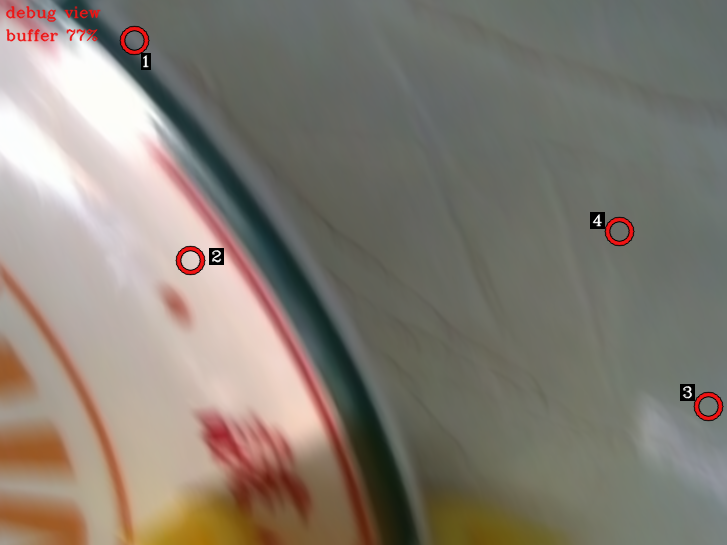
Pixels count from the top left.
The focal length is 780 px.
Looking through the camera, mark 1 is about 3 in away.
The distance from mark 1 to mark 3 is 3 in.
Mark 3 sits 3 in from the camera.
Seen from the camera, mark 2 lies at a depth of 3 in.
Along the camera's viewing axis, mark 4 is 3 in out.
